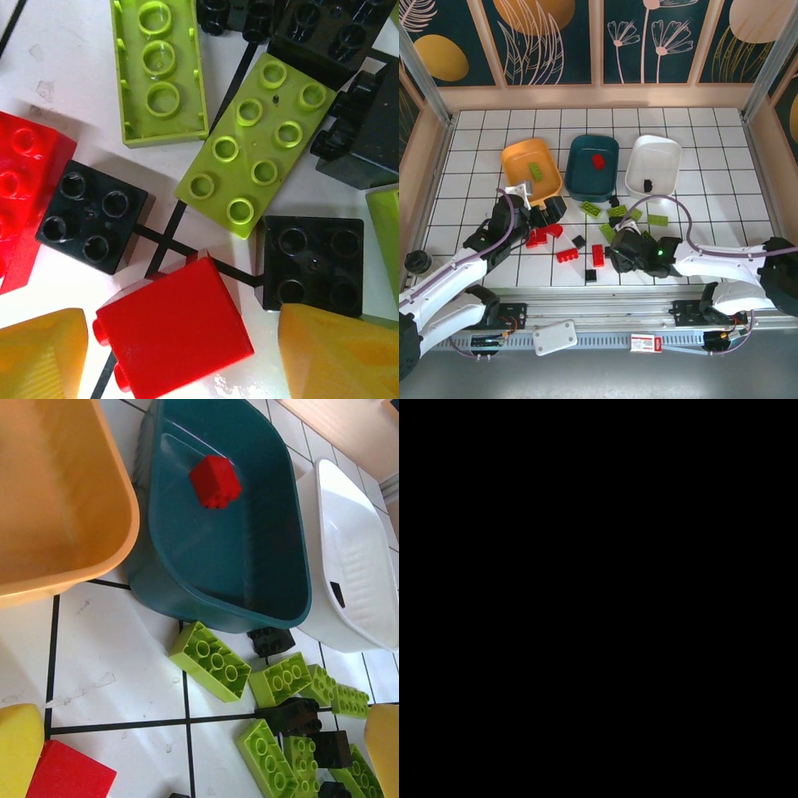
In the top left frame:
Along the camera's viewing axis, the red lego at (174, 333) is 98 mm out.
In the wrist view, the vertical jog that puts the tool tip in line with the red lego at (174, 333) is 7 mm down.
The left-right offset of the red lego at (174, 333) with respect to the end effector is 2 mm to the left.
